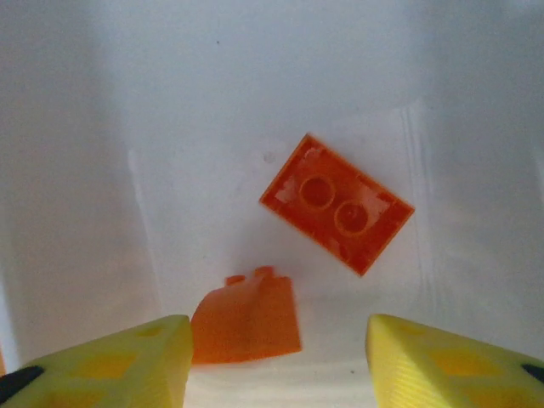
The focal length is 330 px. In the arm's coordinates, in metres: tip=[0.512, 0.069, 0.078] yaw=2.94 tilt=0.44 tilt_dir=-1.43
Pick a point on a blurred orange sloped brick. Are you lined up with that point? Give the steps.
Blurred orange sloped brick: at (246, 321)
Going straight down, the gripper lands at: (294, 287)
Error right in the picture: about -0.014 m
Error up in the picture: about -0.007 m
Picture right, in the arm's axes = (cos(yaw), sin(yaw)) = (cos(2.94), sin(2.94)) = (-0.980, 0.200)
Picture up, in the arm's axes = (-sin(yaw), cos(yaw)) = (-0.200, -0.980)
Move = error right * picture right + error up * picture up = -0.014 * (-0.980, 0.200) + (-0.007) * (-0.200, -0.980) = (0.015, 0.004) m
New position = tip + move = (0.512, 0.069) + (0.015, 0.004) = (0.527, 0.073) m
Distance to move = sqrt(0.015^2 + 0.004^2) = 0.016 m
Lined up (within 0.02 m)? 0.016 < 0.02, so yes
